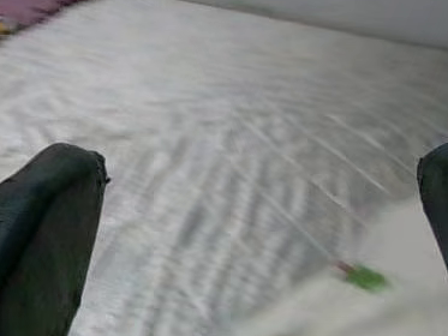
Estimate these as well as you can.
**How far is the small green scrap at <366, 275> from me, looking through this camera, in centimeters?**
Roughly 42.8 centimeters

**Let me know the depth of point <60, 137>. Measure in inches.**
Roughly 31.1 inches

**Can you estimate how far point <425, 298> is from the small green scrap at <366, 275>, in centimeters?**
Roughly 5.2 centimeters

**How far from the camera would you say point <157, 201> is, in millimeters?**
Roughly 686 millimeters

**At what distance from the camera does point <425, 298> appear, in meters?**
Roughly 0.392 meters

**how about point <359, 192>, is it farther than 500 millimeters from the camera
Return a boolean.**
True

